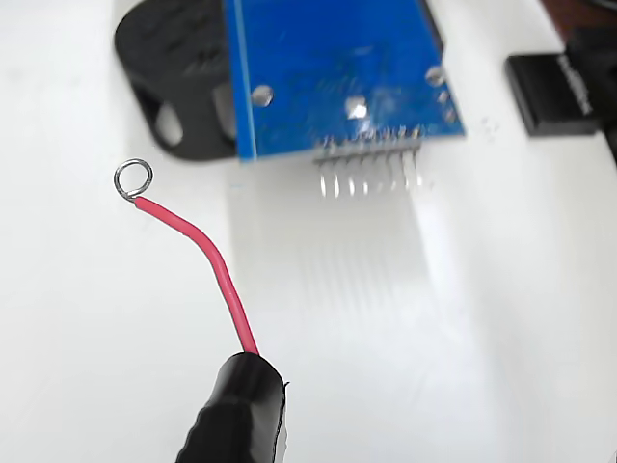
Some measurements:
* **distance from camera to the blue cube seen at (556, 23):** No blue cube visible.
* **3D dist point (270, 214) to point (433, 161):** 8.7 cm.
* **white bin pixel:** Not in the image.
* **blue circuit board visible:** Yes.
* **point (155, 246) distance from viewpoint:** 32.3 cm.
